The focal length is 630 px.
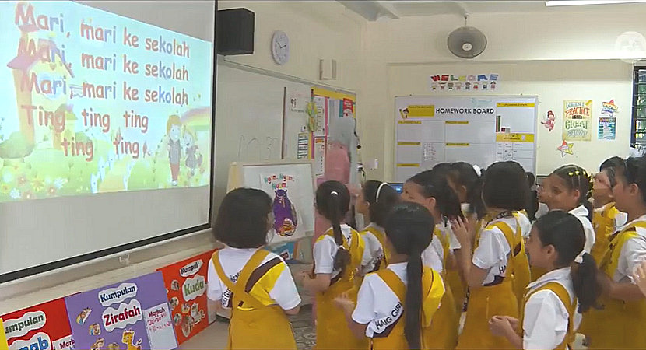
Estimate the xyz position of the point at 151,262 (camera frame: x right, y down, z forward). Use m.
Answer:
(-0.92, 0.47, 3.38)

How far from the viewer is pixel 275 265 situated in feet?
7.37

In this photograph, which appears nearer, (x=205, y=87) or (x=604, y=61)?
(x=205, y=87)

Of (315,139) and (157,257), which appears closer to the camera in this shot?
(157,257)

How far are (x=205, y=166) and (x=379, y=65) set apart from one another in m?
3.07

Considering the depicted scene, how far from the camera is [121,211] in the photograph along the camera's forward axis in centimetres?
294

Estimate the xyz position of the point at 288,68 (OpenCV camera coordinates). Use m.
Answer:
(-0.26, -0.80, 4.74)

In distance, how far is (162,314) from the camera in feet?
11.0

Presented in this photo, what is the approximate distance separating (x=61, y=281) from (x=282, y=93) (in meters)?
2.29

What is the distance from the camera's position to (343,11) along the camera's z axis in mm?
5707

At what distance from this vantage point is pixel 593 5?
17.7 ft

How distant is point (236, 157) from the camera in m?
4.12

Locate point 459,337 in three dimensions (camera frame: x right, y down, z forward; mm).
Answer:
(616, 732, 2846)

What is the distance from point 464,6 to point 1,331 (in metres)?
4.48

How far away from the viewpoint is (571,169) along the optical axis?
3373mm

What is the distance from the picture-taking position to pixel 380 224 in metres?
3.00

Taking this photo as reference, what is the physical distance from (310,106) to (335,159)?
1.96 feet

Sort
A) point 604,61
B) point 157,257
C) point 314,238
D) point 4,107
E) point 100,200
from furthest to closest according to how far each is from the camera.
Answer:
1. point 604,61
2. point 314,238
3. point 157,257
4. point 100,200
5. point 4,107

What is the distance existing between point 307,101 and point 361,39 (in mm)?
1487

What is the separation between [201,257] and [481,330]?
1.77 metres

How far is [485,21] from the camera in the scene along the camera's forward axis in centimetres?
591

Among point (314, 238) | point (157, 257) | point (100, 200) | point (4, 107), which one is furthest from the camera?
point (314, 238)
